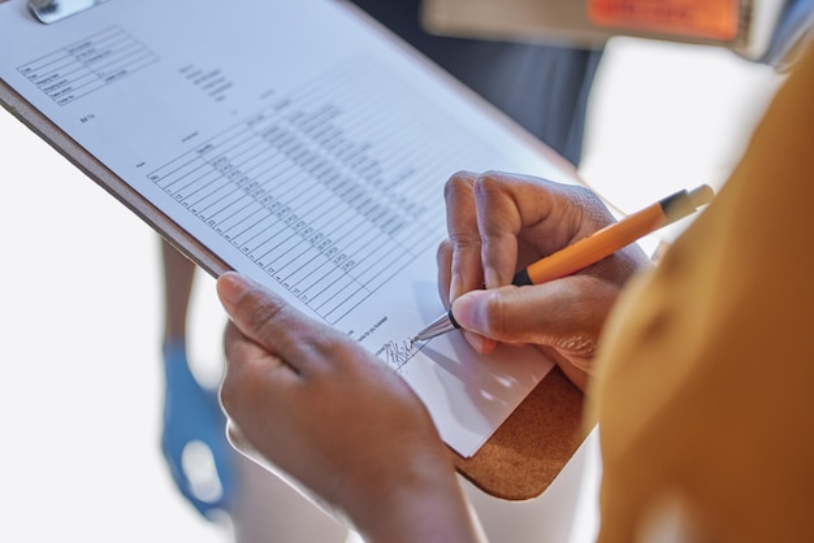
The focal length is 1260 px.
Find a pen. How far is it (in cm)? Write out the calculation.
Pixel: (592, 247)
Edge pixels: (412, 338), (711, 190)
Apparent size = √((711 − 412)² + (338 − 190)²) = 334 px
True size ≈ 13.3 cm
Distance = focal length × true size ÷ apparent size = 1260 × 13.3 ÷ 334 = 50.2 cm
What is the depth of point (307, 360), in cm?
46.3
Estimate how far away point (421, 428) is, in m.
0.456
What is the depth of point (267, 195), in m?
0.544
